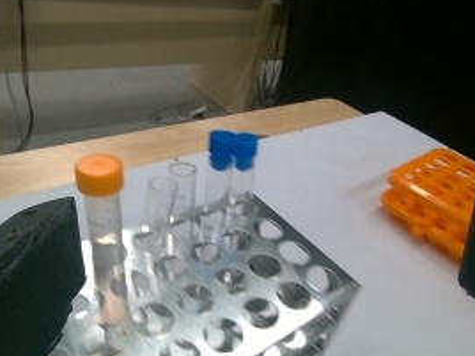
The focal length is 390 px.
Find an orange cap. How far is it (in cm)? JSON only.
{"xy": [98, 167], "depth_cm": 17.1}
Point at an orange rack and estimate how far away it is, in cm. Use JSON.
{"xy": [440, 181], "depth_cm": 38.5}
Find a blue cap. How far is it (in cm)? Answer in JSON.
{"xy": [247, 140], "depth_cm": 22.4}
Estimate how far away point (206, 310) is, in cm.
18.7
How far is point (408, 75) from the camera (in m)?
1.230
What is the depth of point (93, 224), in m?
0.186
